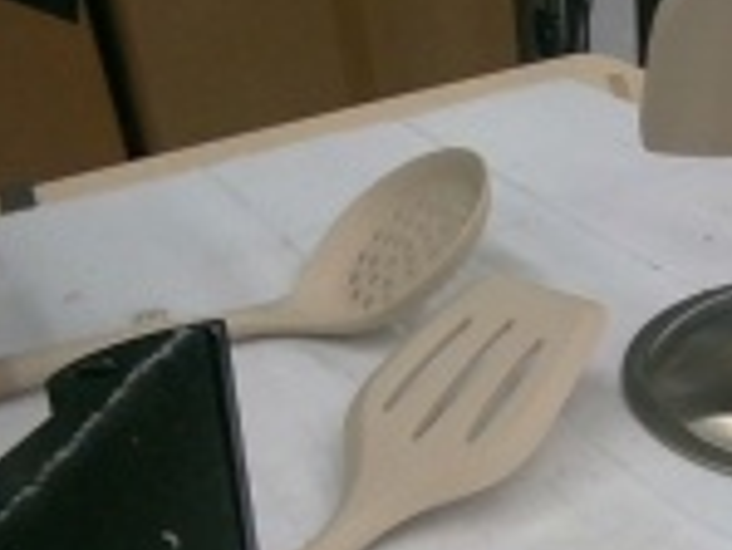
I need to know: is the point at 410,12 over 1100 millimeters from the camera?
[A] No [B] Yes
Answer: B
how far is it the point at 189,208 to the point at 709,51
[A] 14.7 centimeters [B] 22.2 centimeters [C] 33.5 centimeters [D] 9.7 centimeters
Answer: C
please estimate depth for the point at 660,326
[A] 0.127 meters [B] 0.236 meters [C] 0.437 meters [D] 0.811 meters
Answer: C
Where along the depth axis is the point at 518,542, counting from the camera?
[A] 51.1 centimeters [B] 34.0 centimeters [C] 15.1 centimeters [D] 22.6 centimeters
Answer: B
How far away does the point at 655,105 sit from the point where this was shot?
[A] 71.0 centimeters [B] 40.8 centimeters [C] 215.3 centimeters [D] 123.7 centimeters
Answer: B
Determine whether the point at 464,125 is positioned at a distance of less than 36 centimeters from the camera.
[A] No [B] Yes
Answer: A
